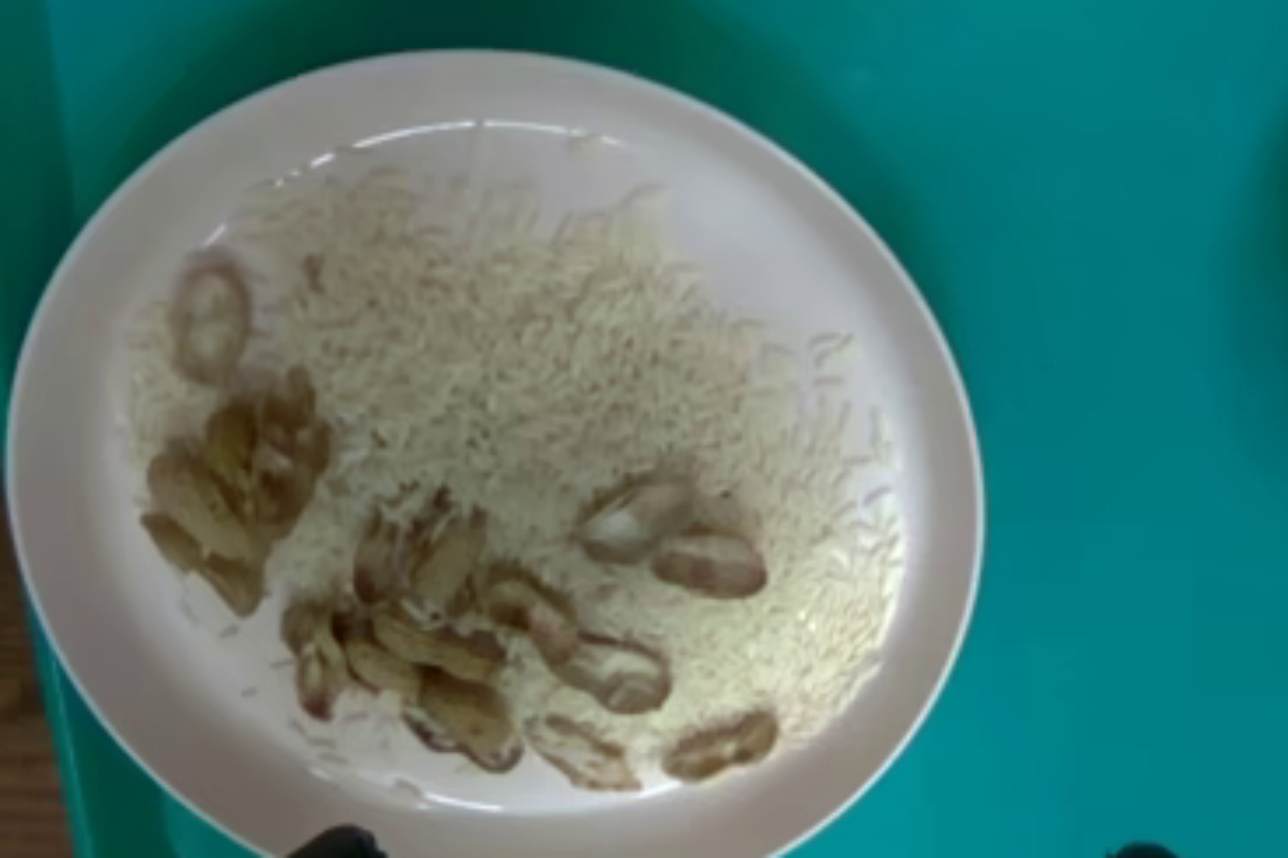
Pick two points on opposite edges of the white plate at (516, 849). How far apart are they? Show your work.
Physical size ~ 18.3 cm
Opposite edges: (40, 313), (952, 652)
Size in the image = sqrt((952 - 40)**2 + (652 - 313)**2) = 973 px
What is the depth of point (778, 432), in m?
0.229
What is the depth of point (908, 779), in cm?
27.6
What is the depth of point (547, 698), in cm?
24.9
